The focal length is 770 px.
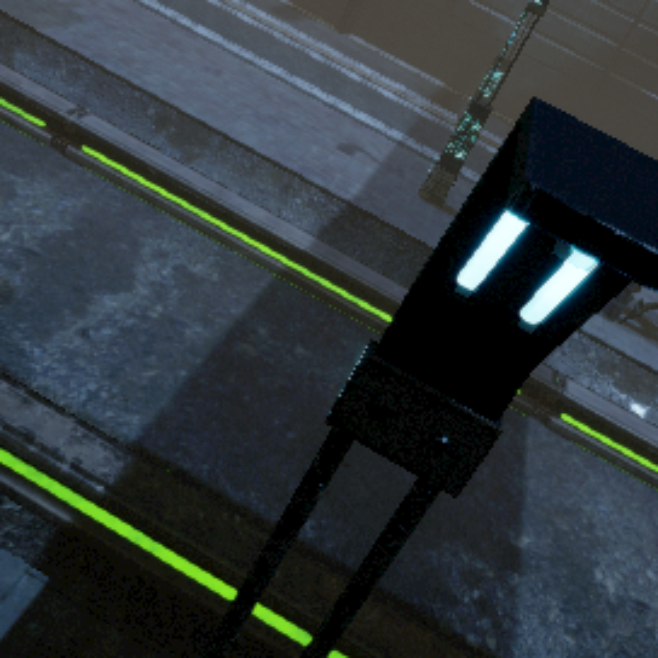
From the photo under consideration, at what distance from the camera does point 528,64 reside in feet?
87.6

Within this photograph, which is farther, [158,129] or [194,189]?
[158,129]

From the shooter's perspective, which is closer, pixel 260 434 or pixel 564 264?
pixel 564 264

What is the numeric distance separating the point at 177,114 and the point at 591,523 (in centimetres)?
1057

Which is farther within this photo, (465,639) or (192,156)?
(192,156)

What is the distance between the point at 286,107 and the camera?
18.1 meters

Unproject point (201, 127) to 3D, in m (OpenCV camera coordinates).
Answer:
(-2.58, -4.17, 15.32)

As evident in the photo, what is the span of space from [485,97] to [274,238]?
1217 cm

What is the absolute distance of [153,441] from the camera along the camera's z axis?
981cm

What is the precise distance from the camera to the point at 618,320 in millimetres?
16303

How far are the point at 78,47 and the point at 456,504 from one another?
38.2ft

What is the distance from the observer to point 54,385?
979 cm

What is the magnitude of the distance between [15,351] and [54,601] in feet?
13.8

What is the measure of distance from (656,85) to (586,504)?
1870 cm

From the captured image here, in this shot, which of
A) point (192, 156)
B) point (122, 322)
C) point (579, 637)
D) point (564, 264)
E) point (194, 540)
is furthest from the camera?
point (192, 156)

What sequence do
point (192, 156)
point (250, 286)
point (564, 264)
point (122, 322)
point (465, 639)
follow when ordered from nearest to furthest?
point (564, 264), point (465, 639), point (122, 322), point (250, 286), point (192, 156)

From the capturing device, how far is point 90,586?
25.6 ft

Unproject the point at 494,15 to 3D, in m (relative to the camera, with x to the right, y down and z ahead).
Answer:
(5.92, -11.24, 26.04)

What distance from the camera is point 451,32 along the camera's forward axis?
26.9 meters

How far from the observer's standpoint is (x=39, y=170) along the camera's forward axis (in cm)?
1337

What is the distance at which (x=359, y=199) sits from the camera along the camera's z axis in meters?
15.5

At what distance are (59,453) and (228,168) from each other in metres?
8.46

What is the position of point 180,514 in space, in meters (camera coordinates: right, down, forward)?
(-1.48, 1.77, 8.21)
